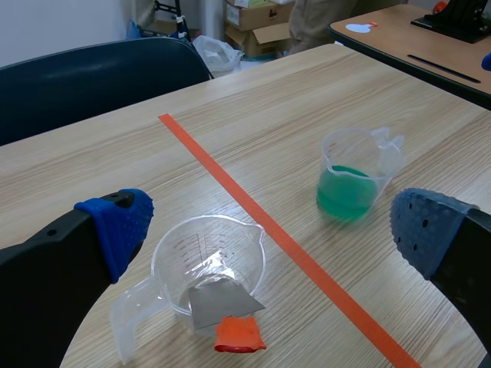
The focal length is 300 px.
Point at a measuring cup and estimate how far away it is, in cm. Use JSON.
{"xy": [362, 160], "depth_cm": 40.3}
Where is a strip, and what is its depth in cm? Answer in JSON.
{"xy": [367, 325], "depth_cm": 29.8}
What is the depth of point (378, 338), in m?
0.290
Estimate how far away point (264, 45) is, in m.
2.395
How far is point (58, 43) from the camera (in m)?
1.160
